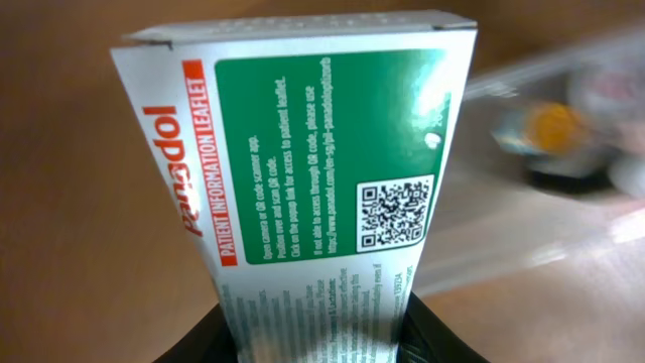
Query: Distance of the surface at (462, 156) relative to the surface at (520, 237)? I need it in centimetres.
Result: Just about 10.1 cm.
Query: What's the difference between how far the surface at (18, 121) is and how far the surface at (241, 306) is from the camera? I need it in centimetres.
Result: The gap is 26.5 cm.
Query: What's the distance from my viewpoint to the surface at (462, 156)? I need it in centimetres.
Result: It's about 32.3 cm away.
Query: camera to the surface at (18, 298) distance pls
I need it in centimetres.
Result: That's 34.1 cm.
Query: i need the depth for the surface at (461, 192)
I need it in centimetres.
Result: I'd say 32.5 cm.
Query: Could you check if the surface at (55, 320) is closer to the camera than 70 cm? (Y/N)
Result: Y
